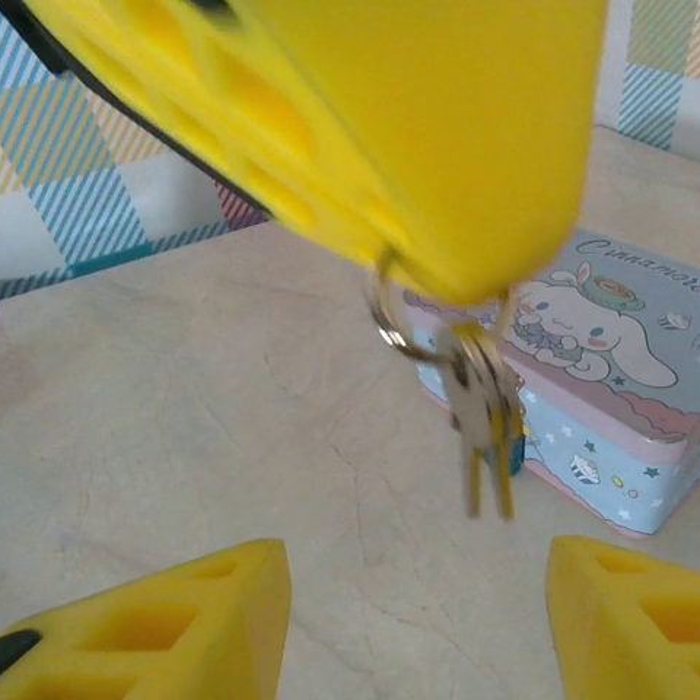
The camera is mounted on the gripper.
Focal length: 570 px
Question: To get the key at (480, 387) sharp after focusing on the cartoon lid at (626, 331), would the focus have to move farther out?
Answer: no

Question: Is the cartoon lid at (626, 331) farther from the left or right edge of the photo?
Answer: left

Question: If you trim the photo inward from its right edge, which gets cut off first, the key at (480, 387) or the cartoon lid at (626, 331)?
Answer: the cartoon lid

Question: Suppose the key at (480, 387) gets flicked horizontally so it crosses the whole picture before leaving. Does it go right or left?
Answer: left

